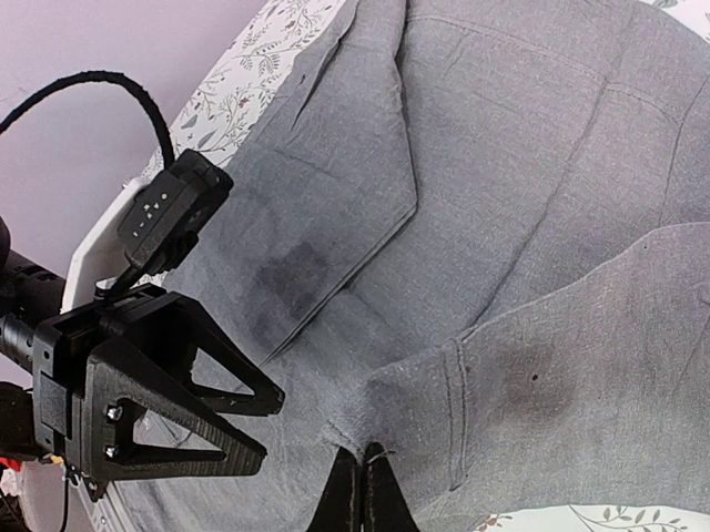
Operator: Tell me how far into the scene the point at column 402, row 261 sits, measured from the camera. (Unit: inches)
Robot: 9.0 inches.
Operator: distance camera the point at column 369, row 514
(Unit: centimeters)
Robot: 6.2 centimeters.
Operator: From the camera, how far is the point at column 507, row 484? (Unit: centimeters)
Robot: 16.1 centimeters.
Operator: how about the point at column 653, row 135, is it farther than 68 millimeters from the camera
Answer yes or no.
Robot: Yes.
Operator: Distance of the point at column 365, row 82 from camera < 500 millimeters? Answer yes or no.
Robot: Yes.
